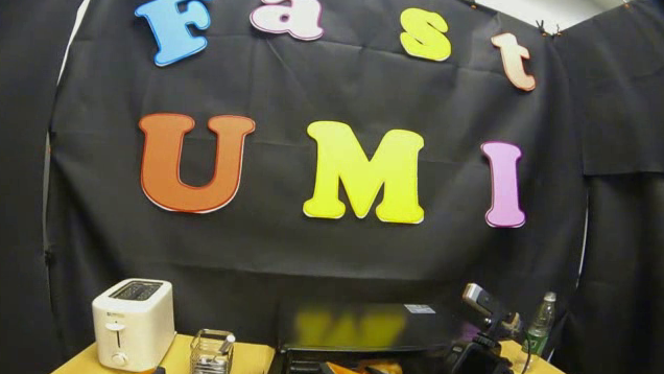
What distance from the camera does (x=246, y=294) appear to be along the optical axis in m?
0.774

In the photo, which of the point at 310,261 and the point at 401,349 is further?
the point at 310,261

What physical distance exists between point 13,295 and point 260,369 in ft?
2.159

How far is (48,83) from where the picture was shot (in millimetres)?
631

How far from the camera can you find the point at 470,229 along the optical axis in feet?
2.986

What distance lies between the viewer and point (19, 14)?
0.470 m

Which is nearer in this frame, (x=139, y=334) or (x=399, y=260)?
(x=139, y=334)

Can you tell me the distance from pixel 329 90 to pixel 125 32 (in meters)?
0.663

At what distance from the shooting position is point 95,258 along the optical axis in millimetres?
712

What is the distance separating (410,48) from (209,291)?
1.031 meters

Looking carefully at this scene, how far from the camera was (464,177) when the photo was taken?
93.9cm

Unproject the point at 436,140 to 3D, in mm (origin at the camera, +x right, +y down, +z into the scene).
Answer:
(313, -158, 945)

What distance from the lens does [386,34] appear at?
3.214 feet

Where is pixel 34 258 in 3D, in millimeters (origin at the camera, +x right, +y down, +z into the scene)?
(-756, 191, 588)

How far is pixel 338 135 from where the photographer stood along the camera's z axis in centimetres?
88.9

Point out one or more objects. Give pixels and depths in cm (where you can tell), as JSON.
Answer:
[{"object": "white two-slot toaster", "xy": [133, 323], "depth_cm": 43.2}, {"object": "clear plastic bottle", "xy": [537, 323]}, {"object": "small clear glass container", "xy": [211, 358]}, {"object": "black electric oven", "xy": [361, 346], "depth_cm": 36.0}]

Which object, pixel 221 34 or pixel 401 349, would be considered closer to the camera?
pixel 401 349

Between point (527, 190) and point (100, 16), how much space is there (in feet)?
4.893
